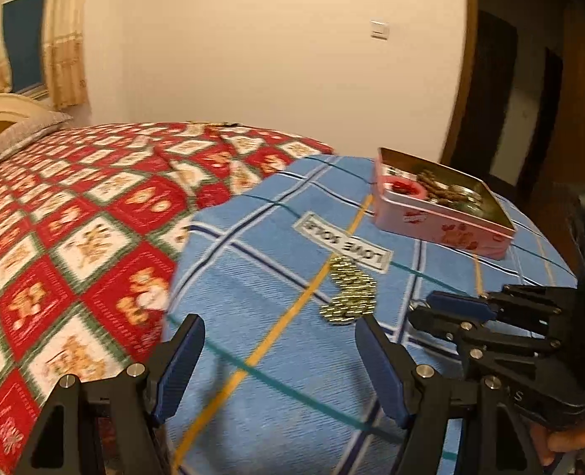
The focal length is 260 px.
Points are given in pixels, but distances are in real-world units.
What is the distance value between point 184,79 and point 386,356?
190.3 cm

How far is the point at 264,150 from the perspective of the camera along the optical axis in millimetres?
445

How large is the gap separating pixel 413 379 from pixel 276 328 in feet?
0.34

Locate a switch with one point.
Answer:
(380, 29)

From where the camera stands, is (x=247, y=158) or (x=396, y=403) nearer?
(x=396, y=403)

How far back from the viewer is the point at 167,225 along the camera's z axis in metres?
0.26

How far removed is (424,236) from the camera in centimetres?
27.2

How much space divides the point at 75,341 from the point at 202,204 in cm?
20.4

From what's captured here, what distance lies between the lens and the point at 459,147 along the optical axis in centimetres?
169.6

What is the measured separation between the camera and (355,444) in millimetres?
102

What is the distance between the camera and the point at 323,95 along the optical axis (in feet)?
4.11

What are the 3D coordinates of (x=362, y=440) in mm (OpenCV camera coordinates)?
(40, 109, 104)

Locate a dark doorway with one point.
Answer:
(492, 95)

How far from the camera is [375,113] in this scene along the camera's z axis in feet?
3.99

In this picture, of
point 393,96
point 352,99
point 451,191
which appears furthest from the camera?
point 352,99

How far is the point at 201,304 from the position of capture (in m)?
0.17

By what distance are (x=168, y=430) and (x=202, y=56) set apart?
1.81 meters

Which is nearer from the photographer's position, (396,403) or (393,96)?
(396,403)

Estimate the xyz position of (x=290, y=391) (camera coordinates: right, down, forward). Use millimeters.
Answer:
(0, 86, 126)

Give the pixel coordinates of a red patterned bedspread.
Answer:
[47,235]
